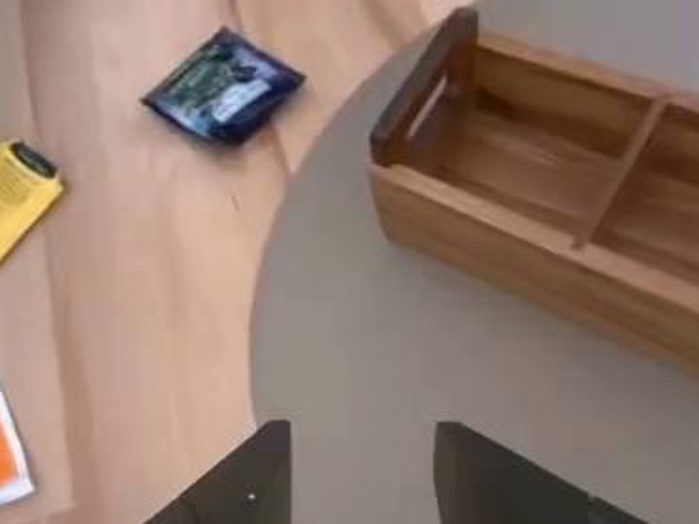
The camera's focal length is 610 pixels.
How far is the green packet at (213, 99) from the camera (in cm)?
33.8
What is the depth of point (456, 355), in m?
0.253
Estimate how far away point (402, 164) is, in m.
0.240
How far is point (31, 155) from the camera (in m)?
0.347
